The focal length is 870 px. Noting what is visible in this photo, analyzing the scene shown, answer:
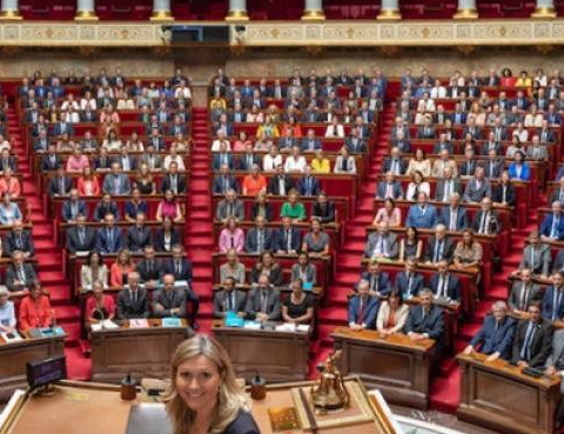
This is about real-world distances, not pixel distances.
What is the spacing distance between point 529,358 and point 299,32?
45.6 feet

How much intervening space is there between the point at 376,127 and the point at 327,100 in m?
1.31

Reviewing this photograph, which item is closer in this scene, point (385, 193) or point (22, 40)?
point (385, 193)

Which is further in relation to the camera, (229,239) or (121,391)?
(229,239)

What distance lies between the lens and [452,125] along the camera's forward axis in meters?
15.8

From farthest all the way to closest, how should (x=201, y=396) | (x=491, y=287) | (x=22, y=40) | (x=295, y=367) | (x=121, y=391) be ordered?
(x=22, y=40)
(x=491, y=287)
(x=295, y=367)
(x=121, y=391)
(x=201, y=396)

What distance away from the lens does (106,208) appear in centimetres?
1226

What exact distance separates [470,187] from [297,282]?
3.58 m

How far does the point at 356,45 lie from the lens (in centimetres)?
2162

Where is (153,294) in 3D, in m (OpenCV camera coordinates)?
(-1.57, 0.95, 10.62)

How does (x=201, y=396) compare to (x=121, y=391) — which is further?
(x=121, y=391)

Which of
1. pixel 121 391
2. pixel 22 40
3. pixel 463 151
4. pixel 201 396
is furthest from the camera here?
pixel 22 40

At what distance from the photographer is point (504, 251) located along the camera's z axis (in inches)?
485

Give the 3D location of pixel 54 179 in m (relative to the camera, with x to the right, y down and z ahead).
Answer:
(-3.45, -0.57, 13.04)

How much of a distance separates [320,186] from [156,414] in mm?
8272

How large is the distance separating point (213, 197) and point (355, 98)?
565 centimetres

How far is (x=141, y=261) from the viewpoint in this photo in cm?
1137

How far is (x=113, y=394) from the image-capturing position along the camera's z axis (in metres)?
5.60

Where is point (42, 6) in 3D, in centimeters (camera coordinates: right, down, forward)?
(-663, -584, 2364)

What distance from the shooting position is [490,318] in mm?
9504

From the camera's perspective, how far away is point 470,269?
1085 cm

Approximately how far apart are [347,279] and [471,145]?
150 inches

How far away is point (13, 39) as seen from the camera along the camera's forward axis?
2065 centimetres
